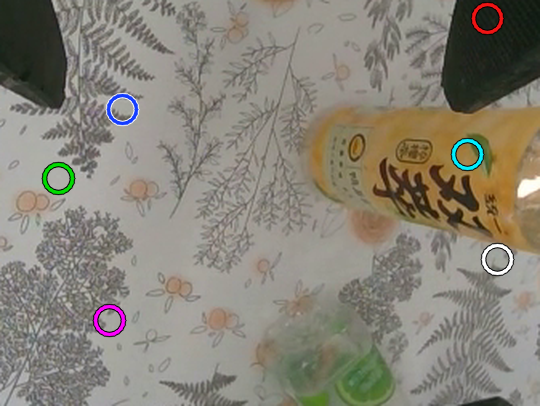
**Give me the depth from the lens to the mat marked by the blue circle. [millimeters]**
343 mm

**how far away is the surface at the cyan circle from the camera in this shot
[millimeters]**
265 mm

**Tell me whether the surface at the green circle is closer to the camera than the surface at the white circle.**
yes

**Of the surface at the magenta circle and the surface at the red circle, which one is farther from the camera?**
the surface at the magenta circle

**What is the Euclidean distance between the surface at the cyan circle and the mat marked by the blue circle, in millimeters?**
184 mm

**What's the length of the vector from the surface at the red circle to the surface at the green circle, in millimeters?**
267 mm

